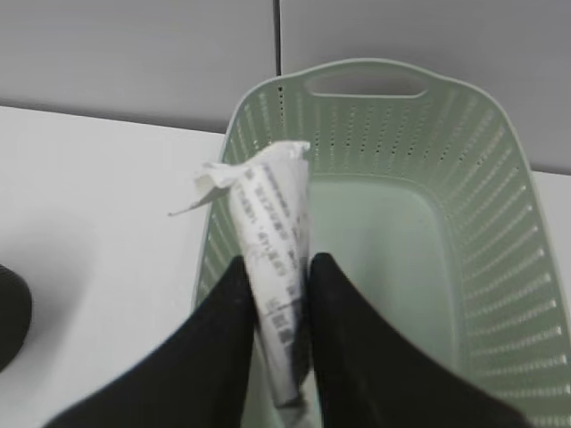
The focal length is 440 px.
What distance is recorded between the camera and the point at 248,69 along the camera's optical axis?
0.27 metres

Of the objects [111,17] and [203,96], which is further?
[203,96]

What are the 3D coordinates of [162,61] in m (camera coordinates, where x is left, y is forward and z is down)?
(0.077, 0.271, -0.084)

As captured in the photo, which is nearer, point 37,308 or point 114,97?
point 37,308

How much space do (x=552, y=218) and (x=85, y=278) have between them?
30.8cm

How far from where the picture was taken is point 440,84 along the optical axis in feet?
0.78

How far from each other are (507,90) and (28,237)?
12.41 inches

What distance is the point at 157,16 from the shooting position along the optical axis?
0.24 meters

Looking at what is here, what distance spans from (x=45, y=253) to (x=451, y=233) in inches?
10.31

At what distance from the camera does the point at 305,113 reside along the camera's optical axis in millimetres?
267

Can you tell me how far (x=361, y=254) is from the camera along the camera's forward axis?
289mm

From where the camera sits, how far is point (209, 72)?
0.27 m

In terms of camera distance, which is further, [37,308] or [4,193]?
[4,193]

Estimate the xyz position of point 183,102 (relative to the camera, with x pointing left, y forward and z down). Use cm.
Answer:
(7.3, 30.9, -6.7)

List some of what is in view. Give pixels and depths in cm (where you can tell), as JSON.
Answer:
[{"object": "pale green basket", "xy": [500, 224], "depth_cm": 24.1}, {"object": "waste paper", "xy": [268, 215]}]

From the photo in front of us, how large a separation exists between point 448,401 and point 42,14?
0.928 ft

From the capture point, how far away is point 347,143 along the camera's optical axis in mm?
290

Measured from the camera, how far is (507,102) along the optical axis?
0.28 metres
